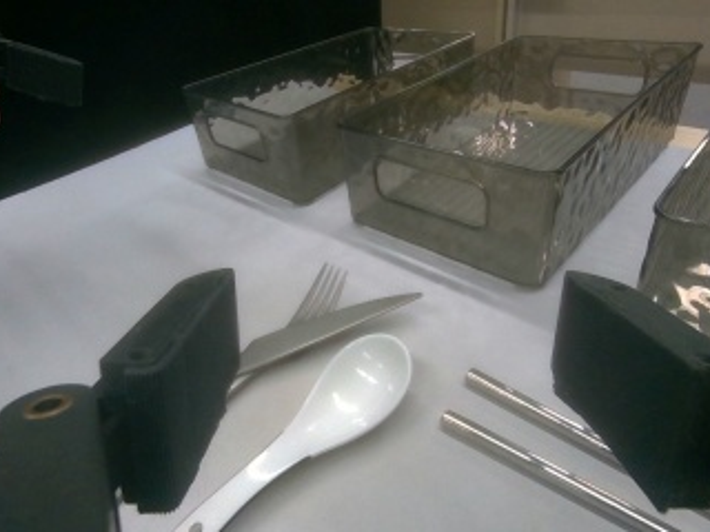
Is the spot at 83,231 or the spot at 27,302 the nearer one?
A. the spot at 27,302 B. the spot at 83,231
A.
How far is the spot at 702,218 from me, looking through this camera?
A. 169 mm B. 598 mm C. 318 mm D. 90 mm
C.
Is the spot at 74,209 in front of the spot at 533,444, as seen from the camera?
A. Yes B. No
B.
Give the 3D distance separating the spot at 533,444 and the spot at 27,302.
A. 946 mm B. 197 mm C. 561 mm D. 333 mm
D.
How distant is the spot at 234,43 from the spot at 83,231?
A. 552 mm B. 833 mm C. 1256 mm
A.
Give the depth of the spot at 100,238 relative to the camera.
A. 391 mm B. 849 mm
A.
